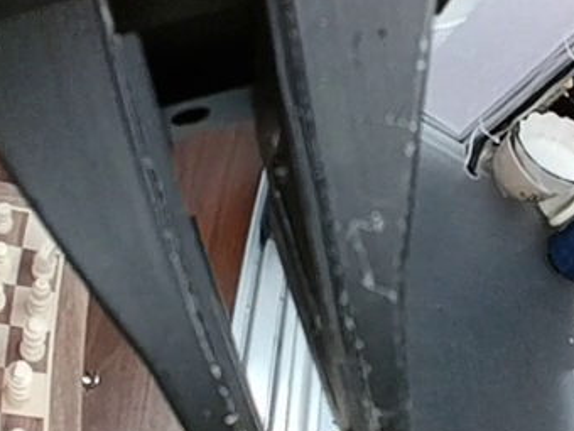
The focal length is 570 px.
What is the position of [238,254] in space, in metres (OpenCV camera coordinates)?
(-0.044, 0.035, 0.515)

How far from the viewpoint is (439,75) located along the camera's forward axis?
75.9cm

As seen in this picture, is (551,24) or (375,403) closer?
(375,403)

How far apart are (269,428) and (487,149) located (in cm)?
53.1

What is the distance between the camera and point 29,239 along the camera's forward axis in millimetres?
400

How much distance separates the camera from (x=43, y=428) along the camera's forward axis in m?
0.334

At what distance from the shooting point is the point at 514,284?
680mm

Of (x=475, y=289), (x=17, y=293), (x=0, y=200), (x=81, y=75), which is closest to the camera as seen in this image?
(x=81, y=75)

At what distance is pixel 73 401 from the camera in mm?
354

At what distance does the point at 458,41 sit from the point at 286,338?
0.467 metres

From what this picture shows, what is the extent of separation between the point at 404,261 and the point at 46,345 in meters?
0.360

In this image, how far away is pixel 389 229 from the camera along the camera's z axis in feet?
0.213

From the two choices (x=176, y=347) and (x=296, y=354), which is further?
(x=296, y=354)

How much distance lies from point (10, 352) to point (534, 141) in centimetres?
67.7

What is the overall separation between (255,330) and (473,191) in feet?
1.323

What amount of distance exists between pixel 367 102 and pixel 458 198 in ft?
2.254

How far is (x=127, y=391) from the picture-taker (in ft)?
1.308

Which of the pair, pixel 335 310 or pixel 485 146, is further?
pixel 485 146

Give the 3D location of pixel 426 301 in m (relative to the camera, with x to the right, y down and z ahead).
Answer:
(0.148, 0.092, 0.589)

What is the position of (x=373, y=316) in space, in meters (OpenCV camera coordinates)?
(0.010, 0.012, 0.067)

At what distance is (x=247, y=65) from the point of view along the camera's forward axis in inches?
3.98

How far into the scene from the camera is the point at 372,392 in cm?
6.9

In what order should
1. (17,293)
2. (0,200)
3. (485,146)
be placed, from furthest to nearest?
(485,146) → (0,200) → (17,293)
